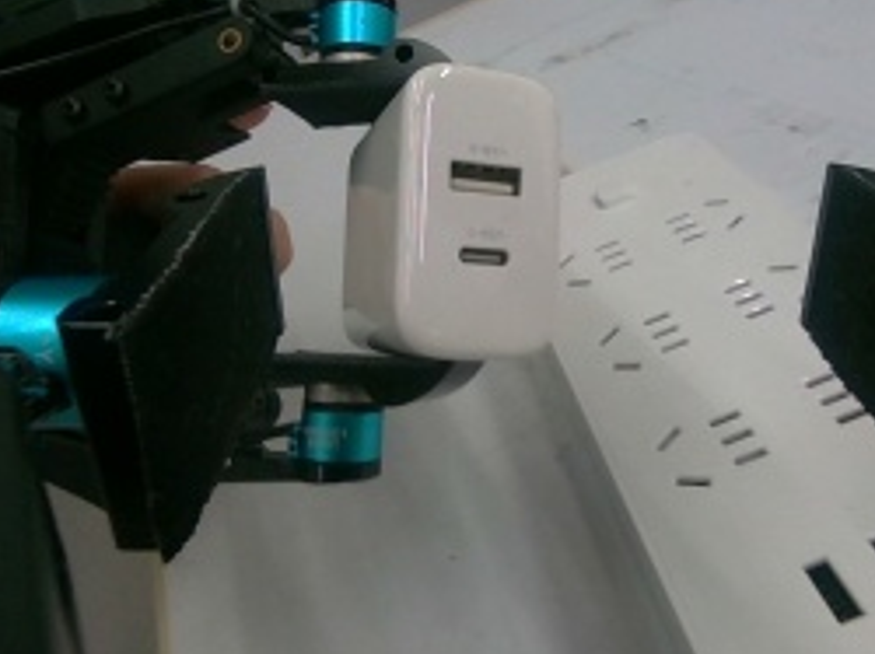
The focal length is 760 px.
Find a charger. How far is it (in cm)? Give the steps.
Pixel: (453, 162)
Edges: (446, 358), (460, 68)
Size in pixels = sqrt((460 - 446)^2 + (358 - 68)^2) = 290 px
Actual size ≈ 4.7 cm
Distance from the camera = focal length * actual size / size in pixels = 760 * 4.7 / 290 = 12.3 cm
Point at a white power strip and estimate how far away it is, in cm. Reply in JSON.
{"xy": [813, 568], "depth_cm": 14.8}
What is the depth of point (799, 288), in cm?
21.0
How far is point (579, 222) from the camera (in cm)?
27.0
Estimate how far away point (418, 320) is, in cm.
12.0
